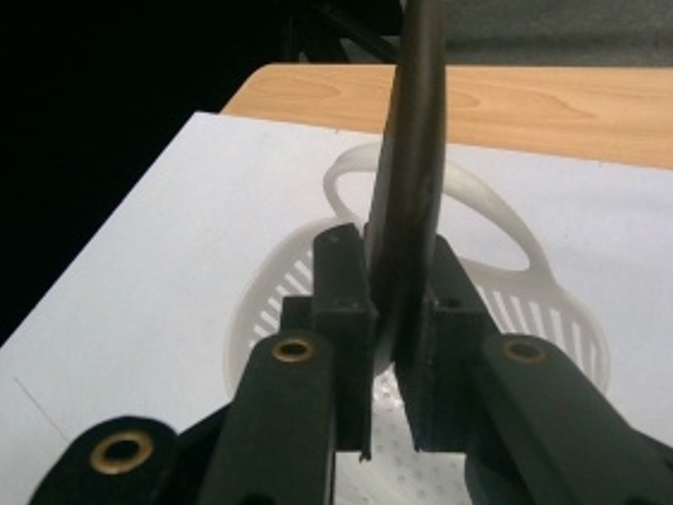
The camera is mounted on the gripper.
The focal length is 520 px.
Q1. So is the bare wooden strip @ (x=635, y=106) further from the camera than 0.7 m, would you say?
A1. No

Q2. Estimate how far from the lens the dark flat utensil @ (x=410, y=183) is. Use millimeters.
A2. Depth: 74 mm.

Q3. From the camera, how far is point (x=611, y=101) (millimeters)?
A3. That's 338 mm.

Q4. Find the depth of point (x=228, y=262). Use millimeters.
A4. Close to 386 mm.

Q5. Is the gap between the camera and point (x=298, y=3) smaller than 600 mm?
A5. No

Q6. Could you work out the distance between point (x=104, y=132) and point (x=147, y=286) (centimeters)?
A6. Straight line: 75.3 cm.

